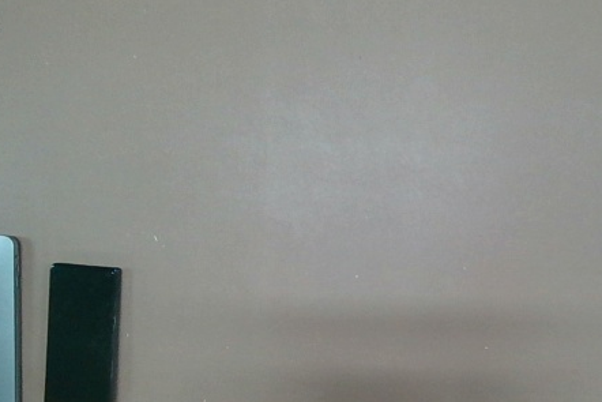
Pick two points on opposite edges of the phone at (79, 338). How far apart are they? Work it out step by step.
Actual span ≈ 7.4 cm
Edge pixels: (48, 337), (119, 340)
Apparent span = √((119 - 48)² + (340 - 337)²) = 71 px
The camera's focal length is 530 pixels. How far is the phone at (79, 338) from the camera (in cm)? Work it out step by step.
Distance = focal length · actual span / apparent span = 530 · 7.4 / 71 = 55.2 cm
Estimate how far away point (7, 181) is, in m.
0.547
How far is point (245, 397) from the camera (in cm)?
56.7
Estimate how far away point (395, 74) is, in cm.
53.5
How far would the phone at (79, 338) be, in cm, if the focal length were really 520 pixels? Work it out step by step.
Distance = focal length · actual span / apparent span = 520 · 7.4 / 71 = 54.2 cm
